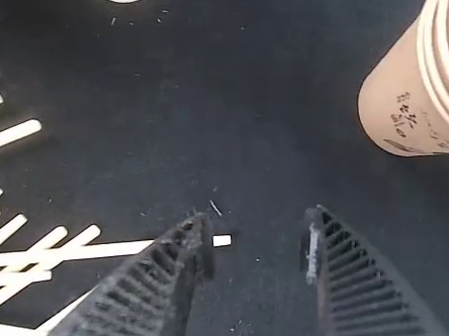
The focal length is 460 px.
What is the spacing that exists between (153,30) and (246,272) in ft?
0.42

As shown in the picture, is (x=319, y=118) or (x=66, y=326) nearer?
(x=66, y=326)

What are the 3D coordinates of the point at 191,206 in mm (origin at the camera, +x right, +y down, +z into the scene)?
(-16, 19, 223)

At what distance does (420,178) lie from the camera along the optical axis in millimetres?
230

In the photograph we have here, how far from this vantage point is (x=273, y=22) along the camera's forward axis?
0.23 metres

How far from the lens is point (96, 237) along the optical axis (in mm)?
220

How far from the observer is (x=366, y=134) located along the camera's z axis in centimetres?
23.1

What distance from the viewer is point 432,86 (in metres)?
0.15

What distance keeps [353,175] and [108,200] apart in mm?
121

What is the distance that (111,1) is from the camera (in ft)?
0.76

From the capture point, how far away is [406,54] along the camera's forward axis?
167 millimetres

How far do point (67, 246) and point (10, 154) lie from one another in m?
0.05

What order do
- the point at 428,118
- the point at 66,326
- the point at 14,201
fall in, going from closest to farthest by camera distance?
the point at 66,326 < the point at 428,118 < the point at 14,201

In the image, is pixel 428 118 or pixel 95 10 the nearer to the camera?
pixel 428 118

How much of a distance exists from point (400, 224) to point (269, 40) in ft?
0.37

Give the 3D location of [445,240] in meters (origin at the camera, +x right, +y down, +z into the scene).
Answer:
(0.112, 0.037, 0.228)

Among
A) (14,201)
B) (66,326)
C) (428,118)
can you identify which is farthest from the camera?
(14,201)

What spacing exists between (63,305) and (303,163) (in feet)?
0.43

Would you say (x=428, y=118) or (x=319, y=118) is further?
(x=319, y=118)

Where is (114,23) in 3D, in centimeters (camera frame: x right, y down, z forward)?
(-5.4, -7.1, 22.9)

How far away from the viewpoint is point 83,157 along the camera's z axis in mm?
223

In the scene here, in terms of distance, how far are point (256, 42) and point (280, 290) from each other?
0.12 m

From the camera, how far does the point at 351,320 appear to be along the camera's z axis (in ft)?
0.30
